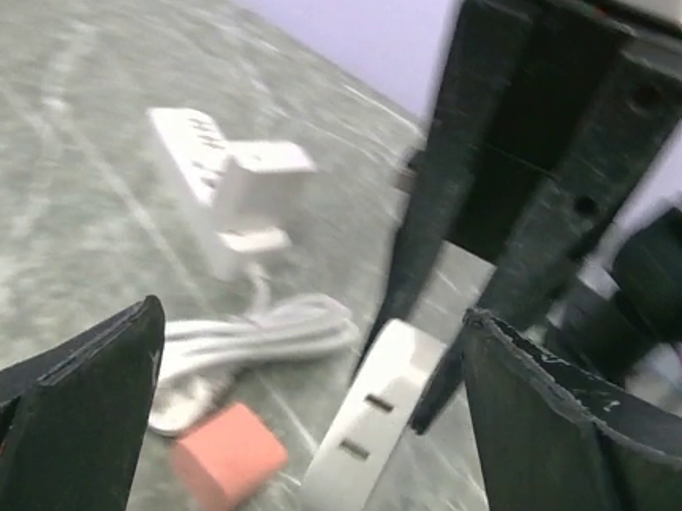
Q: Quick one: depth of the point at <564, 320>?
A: The depth is 539 mm.
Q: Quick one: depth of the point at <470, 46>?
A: The depth is 169 mm.
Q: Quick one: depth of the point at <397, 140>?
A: The depth is 693 mm.
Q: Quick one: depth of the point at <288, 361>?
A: The depth is 401 mm.
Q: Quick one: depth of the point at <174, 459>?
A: The depth is 311 mm.
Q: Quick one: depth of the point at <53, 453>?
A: The depth is 94 mm.
